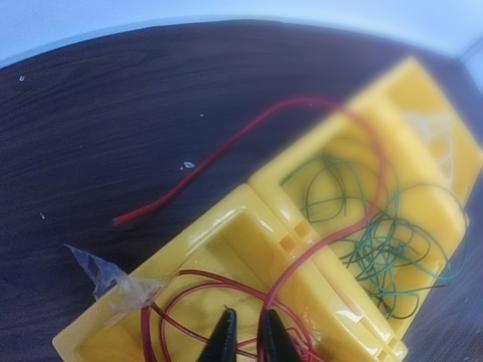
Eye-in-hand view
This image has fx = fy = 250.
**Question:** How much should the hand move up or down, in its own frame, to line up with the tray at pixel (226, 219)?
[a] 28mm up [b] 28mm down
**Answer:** [a]

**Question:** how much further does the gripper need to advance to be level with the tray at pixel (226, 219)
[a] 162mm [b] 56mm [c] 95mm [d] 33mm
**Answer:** [d]

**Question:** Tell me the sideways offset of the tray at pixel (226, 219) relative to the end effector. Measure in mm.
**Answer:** 11mm to the left

